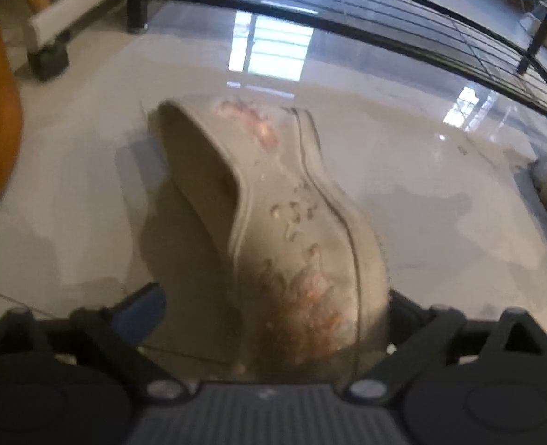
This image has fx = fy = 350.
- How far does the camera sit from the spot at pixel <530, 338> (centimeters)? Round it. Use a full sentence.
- The spot at pixel <530, 338> has a depth from the camera of 7 centimetres.
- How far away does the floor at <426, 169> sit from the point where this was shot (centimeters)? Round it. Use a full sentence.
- The depth of the floor at <426, 169> is 31 centimetres.
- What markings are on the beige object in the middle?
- faded pinkish-brown patches
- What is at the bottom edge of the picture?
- a black gripper
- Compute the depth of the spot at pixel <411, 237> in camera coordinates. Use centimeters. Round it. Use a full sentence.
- From where the picture was taken, the spot at pixel <411, 237> is about 25 centimetres away.
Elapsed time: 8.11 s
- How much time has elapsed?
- 8.11 s
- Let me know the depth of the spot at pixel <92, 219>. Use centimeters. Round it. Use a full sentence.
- The camera's distance to the spot at pixel <92, 219> comes out to 21 centimetres.
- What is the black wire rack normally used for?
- storing or holding things
